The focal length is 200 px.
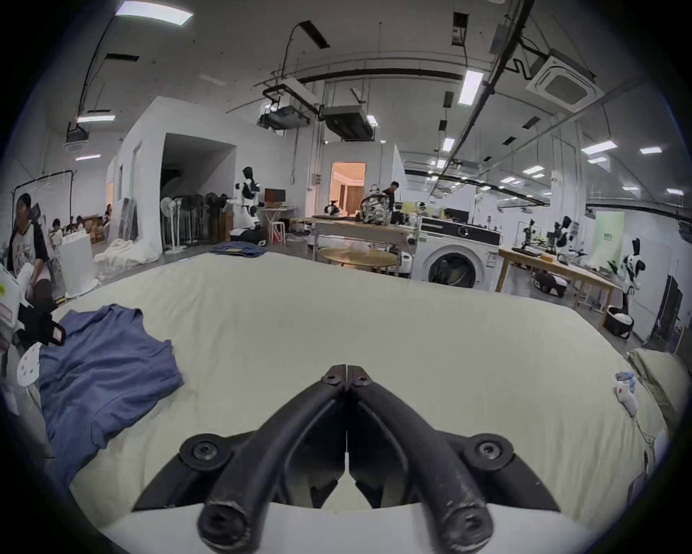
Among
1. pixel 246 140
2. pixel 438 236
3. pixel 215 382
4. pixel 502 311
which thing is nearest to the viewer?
pixel 215 382

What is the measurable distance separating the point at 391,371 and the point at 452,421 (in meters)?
0.146

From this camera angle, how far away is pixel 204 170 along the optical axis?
430.5 cm

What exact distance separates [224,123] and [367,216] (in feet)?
14.920

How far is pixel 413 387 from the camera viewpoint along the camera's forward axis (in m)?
0.312

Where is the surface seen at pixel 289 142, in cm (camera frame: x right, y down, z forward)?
(-178.7, -424.6, 542.3)

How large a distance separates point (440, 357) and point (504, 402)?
0.172m

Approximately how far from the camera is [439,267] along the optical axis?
4.495 feet

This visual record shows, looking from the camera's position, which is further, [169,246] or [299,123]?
[299,123]

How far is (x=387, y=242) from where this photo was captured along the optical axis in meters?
1.569

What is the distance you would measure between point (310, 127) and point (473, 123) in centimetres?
469.3

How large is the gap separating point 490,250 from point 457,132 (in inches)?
309.61

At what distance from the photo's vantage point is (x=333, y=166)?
6084 mm

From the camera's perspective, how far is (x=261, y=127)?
14.181ft

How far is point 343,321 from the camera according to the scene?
505 millimetres

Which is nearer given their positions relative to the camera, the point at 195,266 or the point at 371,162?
the point at 195,266

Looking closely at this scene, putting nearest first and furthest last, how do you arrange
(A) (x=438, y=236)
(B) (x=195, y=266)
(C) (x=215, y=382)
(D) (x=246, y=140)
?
(C) (x=215, y=382)
(B) (x=195, y=266)
(A) (x=438, y=236)
(D) (x=246, y=140)

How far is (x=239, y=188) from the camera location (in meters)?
3.162

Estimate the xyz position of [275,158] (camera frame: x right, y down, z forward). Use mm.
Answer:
(-2072, -3469, 5148)

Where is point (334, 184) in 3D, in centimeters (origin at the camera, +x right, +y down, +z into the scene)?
(-38.1, -315.0, 651.1)

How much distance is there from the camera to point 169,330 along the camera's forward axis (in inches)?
13.43

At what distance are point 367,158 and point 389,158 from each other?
26.84 inches
